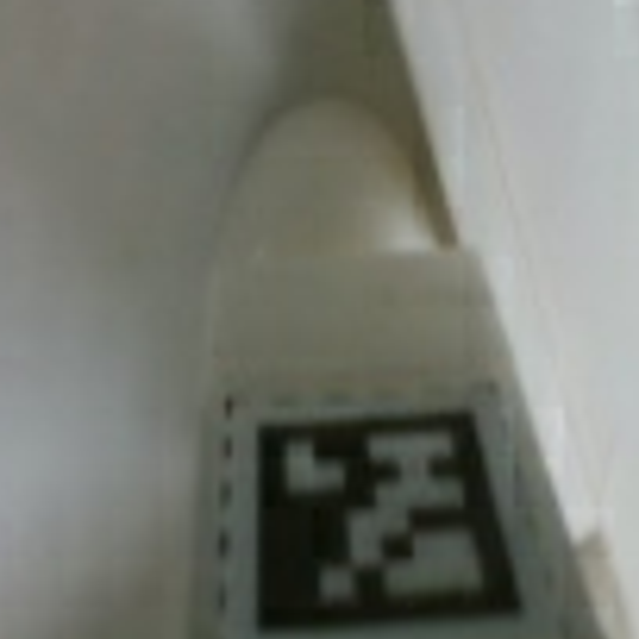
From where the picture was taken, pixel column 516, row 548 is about 8.0 centimeters away.
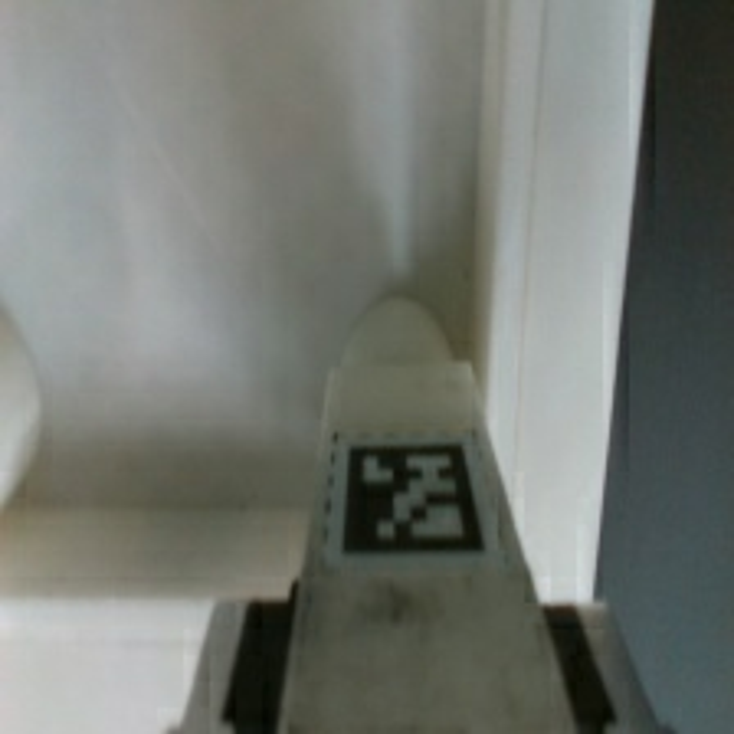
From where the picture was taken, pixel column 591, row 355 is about 11.2 centimeters away.
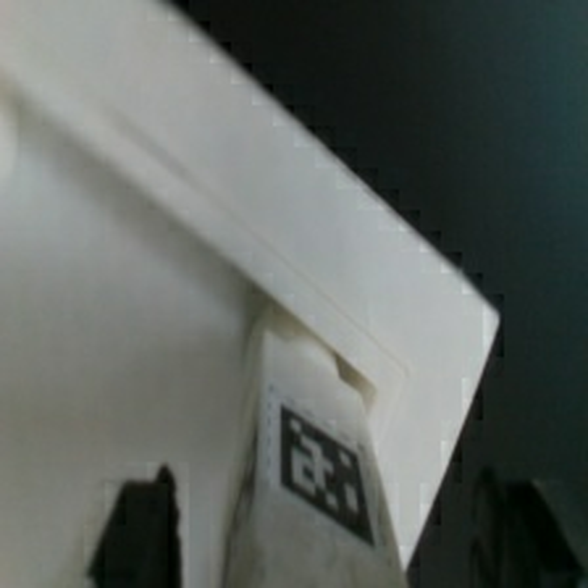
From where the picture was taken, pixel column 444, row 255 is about 15.0 centimeters away.
